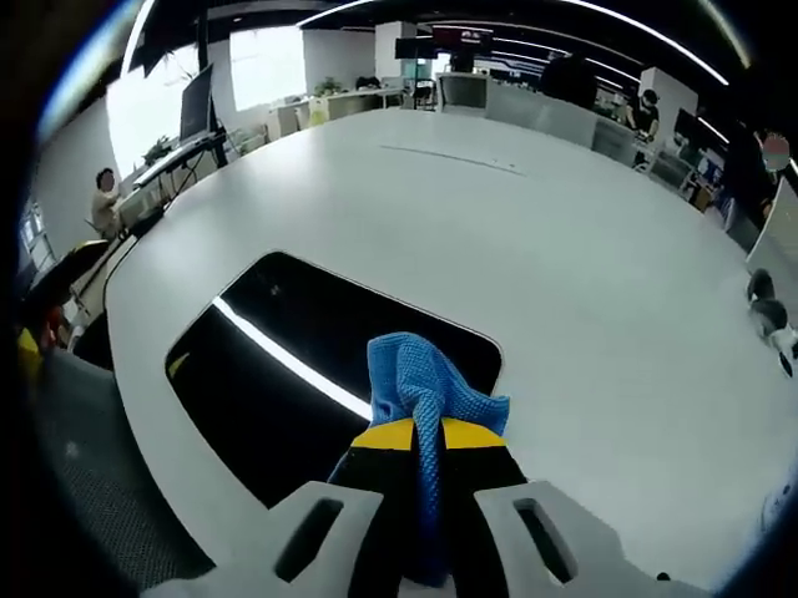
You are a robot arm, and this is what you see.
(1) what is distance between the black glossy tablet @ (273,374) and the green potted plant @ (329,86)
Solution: 480.0 cm.
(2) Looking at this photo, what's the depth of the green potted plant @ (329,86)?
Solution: 305.7 cm.
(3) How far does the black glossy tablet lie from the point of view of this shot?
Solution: 14.4 cm.
